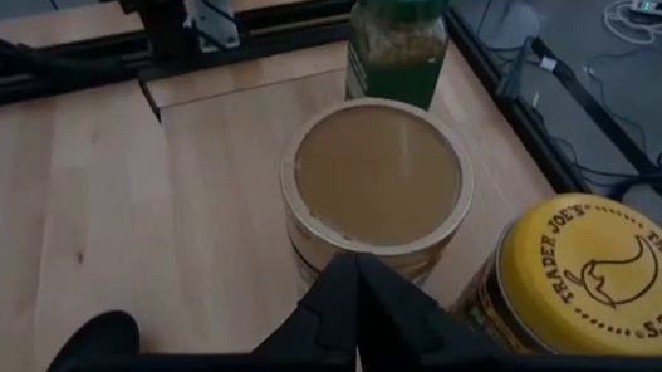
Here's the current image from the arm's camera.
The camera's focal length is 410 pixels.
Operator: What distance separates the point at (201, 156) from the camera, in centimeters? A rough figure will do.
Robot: 27 cm
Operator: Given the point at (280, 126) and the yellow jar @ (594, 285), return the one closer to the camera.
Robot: the yellow jar @ (594, 285)
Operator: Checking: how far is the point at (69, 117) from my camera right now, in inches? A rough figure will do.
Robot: 19 in
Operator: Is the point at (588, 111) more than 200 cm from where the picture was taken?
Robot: no
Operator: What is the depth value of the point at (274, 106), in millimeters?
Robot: 295 mm
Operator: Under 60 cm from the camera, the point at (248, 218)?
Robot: yes
